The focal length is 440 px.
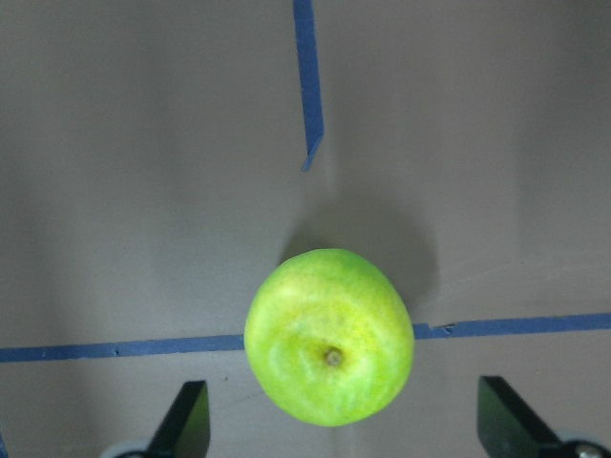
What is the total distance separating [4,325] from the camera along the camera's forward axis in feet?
0.915

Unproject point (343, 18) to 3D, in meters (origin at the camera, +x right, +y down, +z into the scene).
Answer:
(0.018, -0.104, 0.218)

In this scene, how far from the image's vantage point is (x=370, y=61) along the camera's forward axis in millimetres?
222

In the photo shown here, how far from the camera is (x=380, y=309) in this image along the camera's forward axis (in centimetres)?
19.3

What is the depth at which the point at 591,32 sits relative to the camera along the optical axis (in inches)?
8.28

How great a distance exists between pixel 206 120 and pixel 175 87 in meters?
0.023

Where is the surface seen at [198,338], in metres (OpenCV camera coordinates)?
(-0.066, 0.066, 0.268)

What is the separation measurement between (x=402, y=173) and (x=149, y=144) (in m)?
0.137

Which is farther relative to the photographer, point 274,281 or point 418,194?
point 418,194

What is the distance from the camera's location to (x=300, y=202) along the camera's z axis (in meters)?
0.243

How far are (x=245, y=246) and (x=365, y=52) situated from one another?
12.1 centimetres

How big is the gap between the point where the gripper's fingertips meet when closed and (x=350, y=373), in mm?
35

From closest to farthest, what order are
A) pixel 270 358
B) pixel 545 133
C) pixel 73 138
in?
pixel 270 358 → pixel 545 133 → pixel 73 138

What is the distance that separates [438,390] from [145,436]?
19.0 centimetres

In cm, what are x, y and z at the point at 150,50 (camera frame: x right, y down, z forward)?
(-8.2, -9.3, 23.0)

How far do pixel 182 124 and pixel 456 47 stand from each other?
0.145 m

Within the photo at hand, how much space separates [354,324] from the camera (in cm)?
19.0

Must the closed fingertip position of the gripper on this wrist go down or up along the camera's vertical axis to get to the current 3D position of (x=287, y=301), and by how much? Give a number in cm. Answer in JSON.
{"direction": "up", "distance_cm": 2.5}

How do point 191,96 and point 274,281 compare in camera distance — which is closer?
point 274,281

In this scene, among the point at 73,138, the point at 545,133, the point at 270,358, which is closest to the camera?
the point at 270,358

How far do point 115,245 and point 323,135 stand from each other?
13.6cm

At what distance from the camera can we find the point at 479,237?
0.783ft

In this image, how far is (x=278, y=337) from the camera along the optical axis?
7.77 inches

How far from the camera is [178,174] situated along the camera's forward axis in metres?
0.245

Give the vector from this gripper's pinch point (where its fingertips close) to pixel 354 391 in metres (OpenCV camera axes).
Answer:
(0.009, 0.014, 0.035)

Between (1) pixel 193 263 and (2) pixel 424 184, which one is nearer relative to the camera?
(2) pixel 424 184

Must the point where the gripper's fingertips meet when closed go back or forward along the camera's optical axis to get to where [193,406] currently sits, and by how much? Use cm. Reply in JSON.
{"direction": "back", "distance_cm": 3.2}
